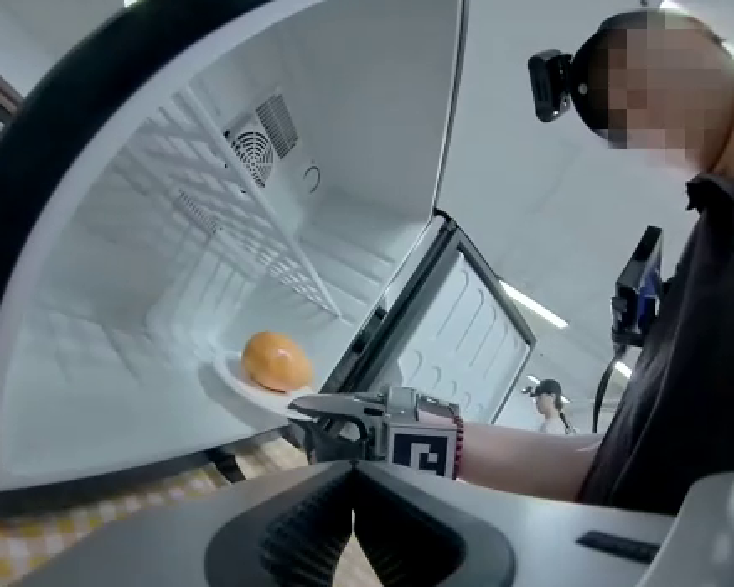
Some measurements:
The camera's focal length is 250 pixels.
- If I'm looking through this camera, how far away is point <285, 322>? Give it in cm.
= 40.9
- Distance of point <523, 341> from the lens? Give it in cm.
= 58.9
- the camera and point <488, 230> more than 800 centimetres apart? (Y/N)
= N.
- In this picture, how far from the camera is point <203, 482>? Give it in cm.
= 16.2
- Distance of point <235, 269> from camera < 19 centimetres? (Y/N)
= N.
